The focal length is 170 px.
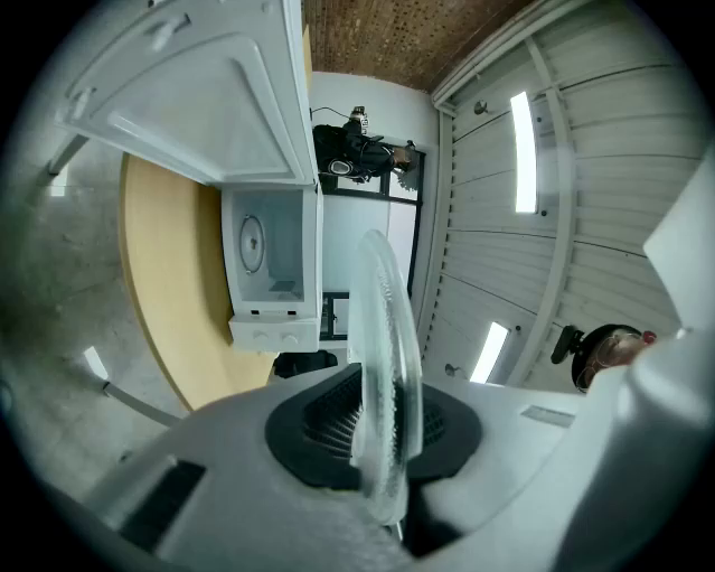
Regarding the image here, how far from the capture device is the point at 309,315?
1.423 feet

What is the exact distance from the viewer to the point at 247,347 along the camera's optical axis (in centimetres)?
39.9

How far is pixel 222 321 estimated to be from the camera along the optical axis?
0.362 meters

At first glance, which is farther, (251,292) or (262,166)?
(251,292)

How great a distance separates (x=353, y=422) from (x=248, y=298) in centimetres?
43.4

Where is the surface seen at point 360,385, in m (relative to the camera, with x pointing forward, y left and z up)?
(0.099, -0.002, -0.064)

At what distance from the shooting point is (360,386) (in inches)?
3.91

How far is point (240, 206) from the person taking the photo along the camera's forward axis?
0.355 m

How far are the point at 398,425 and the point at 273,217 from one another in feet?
2.147

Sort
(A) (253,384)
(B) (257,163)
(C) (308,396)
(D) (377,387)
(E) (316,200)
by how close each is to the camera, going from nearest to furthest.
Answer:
(C) (308,396) < (D) (377,387) < (B) (257,163) < (E) (316,200) < (A) (253,384)

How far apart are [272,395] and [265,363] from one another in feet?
2.321

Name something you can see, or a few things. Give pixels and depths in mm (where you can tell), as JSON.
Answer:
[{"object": "plate", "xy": [386, 392]}, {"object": "microwave", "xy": [270, 262], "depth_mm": 590}]

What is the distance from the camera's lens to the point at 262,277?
540mm

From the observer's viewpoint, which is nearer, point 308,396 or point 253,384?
point 308,396

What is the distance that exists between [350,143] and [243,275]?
4.084 feet

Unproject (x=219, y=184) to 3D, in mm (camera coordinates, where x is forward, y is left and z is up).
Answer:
(277, 303, 221)

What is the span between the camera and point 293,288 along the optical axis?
0.509 metres

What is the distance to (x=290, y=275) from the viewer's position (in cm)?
62.3
